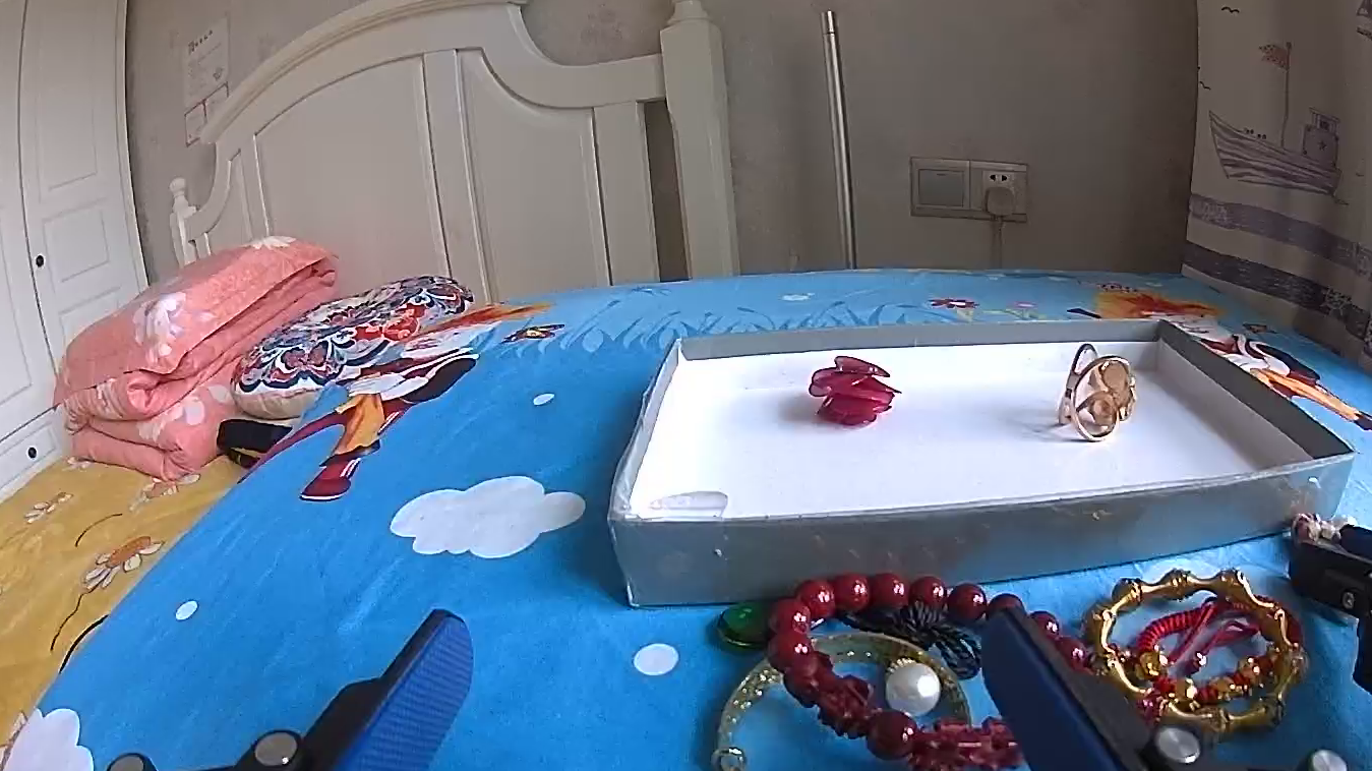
the red flower brooch at (856, 394) width estimate: 0.038 meters
camera depth of the white headboard: 0.915 meters
d(the red flower brooch at (856, 394), the white headboard at (410, 136)): 1.034 meters
viewer distance to the red flower brooch at (856, 394): 0.270 meters
camera depth of the patterned pillow: 0.626 meters
